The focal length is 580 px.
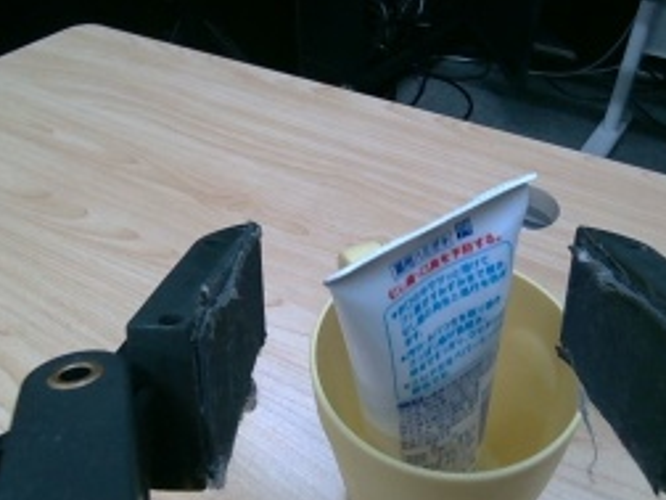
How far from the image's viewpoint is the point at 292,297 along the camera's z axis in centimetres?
33.2

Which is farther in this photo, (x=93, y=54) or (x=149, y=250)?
(x=93, y=54)

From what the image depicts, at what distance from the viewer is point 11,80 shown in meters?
0.563

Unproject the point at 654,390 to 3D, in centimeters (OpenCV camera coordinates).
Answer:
(4.5, 1.9, 7.6)

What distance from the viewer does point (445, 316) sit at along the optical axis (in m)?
0.147

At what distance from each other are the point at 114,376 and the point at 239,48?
162.5 centimetres

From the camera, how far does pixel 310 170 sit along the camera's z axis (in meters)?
0.425

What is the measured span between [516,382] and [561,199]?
0.210 metres

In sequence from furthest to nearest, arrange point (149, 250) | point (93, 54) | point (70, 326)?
point (93, 54)
point (149, 250)
point (70, 326)

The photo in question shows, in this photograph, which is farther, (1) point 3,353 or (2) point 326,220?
(2) point 326,220

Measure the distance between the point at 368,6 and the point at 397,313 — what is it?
1.620m

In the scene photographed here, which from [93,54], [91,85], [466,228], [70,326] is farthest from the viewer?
[93,54]

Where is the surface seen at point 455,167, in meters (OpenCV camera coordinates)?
(0.091, -0.060, 0.417)

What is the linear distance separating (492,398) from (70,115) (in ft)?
1.447

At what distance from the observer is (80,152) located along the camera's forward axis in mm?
461

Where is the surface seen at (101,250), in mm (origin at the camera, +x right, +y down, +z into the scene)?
(-147, 0, 375)

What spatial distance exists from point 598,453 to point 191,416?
232mm

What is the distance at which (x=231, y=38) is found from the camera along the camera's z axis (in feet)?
5.154

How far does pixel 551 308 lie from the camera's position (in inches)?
7.42

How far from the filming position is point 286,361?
0.983ft

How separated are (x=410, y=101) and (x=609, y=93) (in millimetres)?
634

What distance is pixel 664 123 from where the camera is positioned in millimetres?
1640

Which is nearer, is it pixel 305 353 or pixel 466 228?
pixel 466 228
